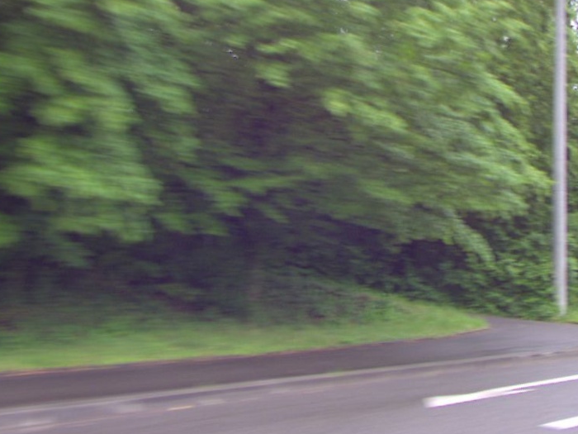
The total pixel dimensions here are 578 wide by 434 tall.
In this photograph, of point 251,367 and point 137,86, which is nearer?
point 251,367

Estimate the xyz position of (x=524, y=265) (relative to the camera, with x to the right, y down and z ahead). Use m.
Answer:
(6.95, 1.41, 24.88)

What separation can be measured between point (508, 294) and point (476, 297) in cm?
96

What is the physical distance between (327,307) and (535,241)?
9155mm

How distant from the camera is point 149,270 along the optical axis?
16.5 metres

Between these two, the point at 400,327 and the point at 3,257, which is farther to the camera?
the point at 400,327

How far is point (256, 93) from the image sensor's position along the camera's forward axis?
15719 millimetres

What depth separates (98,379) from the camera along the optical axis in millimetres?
9706

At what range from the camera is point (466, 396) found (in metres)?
9.87

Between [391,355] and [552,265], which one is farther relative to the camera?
[552,265]

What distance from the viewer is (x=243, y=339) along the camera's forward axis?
553 inches

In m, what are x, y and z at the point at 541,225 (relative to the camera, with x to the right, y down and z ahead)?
(7.62, 0.28, 25.58)

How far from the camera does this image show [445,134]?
14.3 metres

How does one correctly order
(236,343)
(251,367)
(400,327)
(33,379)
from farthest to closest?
(400,327) > (236,343) > (251,367) > (33,379)

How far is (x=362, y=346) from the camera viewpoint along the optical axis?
14.4 m

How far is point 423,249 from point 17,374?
730 inches

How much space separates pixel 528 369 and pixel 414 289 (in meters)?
12.5

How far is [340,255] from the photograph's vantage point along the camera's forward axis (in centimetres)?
2828

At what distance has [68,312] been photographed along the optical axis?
1469cm

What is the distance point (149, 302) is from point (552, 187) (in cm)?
1454

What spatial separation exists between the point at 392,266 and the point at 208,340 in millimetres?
14142

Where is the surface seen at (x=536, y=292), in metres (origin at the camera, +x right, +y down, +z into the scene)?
(7.15, 2.14, 24.37)

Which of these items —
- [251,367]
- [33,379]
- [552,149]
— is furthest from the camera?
[552,149]
